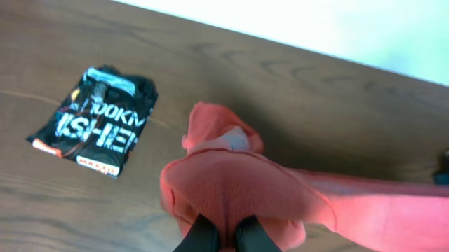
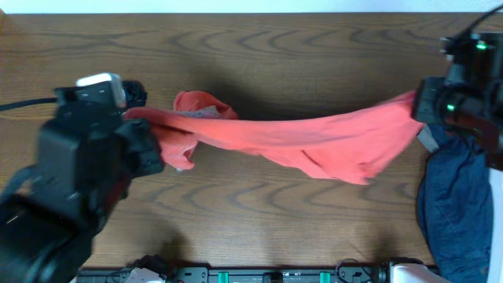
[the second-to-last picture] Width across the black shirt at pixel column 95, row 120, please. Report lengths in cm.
19
